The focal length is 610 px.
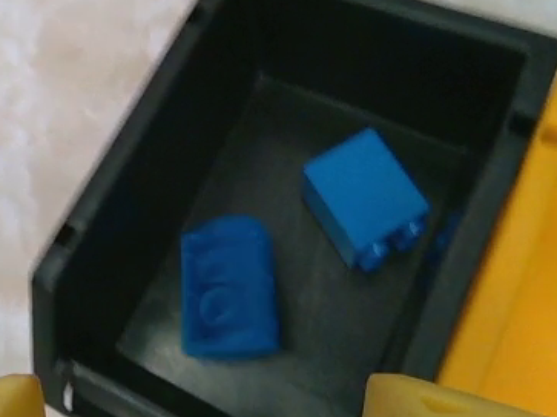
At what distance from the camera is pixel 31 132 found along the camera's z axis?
0.946 ft

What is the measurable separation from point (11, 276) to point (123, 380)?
0.299 feet

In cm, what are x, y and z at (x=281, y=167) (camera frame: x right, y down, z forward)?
(0.1, -1.8, 27.1)

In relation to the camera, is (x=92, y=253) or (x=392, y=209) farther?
(x=392, y=209)

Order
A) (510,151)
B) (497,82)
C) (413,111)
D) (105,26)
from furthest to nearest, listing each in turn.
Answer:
(105,26) → (413,111) → (497,82) → (510,151)

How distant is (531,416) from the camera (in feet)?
0.265

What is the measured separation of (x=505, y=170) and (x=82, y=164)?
18.7 centimetres

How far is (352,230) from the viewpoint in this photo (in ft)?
0.746

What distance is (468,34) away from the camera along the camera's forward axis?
201mm

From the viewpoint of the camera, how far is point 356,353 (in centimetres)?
24.5

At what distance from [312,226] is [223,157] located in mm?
51

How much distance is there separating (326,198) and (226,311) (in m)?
0.056

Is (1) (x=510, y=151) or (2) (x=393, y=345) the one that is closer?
(1) (x=510, y=151)

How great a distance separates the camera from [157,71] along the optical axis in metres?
0.203

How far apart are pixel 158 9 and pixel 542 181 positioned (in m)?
0.208

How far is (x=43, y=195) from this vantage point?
0.278 m

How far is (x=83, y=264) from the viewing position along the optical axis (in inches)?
7.63

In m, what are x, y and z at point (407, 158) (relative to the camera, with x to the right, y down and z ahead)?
(0.055, -0.022, 0.268)

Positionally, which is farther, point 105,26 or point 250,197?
point 105,26

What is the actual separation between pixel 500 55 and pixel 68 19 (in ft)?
0.718

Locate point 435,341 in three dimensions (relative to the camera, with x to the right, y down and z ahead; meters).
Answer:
(0.041, 0.035, 0.171)

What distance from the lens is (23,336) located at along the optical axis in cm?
25.7

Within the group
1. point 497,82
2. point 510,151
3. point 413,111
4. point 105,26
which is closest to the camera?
point 510,151
